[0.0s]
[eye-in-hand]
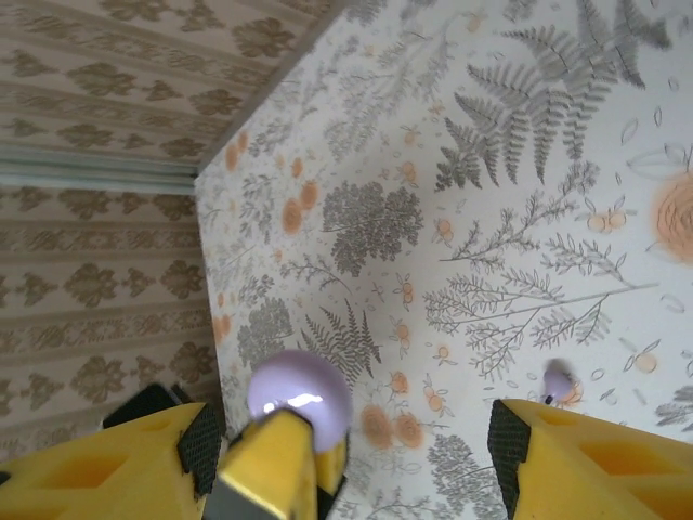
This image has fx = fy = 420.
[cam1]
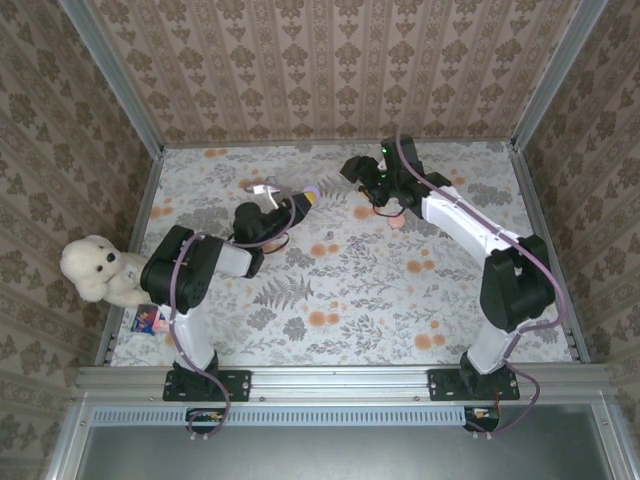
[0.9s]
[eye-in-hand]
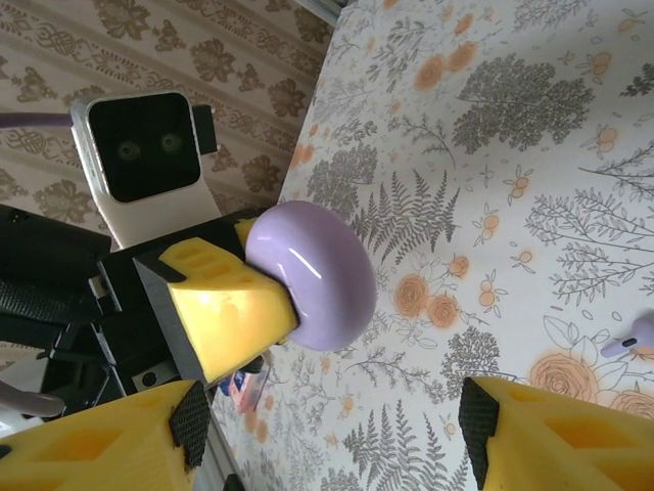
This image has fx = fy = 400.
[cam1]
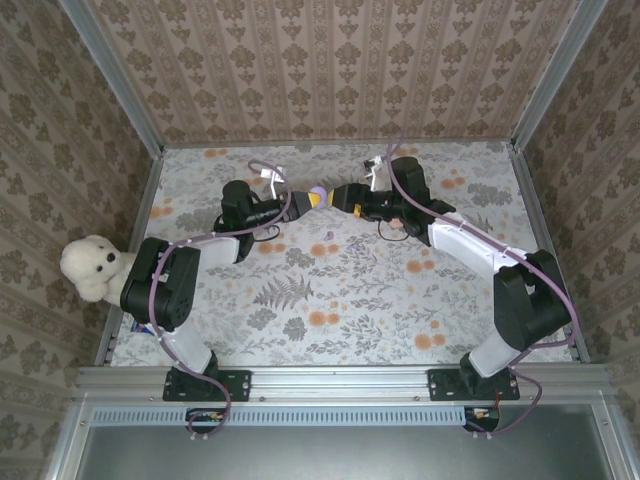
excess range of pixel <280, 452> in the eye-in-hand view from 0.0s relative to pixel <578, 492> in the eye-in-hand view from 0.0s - 11.3 centimetres
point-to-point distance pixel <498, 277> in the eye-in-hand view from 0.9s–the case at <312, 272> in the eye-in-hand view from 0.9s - 23.4 centimetres
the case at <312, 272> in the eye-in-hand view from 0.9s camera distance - 10.8 centimetres
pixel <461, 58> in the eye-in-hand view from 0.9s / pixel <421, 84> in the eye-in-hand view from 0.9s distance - 5.2 centimetres
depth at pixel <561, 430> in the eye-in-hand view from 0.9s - 7.0 centimetres
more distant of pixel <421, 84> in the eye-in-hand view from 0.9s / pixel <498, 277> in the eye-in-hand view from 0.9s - pixel <421, 84> in the eye-in-hand view from 0.9s
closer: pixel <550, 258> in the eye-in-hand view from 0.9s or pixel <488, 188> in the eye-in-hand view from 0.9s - pixel <550, 258> in the eye-in-hand view from 0.9s
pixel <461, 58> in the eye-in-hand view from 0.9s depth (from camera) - 39.2 centimetres
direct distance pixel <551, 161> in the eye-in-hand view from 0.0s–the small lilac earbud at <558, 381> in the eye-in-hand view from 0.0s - 13.0 centimetres
